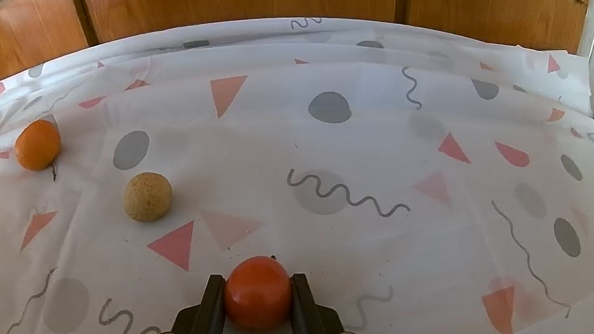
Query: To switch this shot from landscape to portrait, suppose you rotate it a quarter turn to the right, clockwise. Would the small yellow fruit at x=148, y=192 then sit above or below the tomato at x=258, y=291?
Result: Above.
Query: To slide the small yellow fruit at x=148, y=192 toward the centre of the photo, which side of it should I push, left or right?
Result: Left.
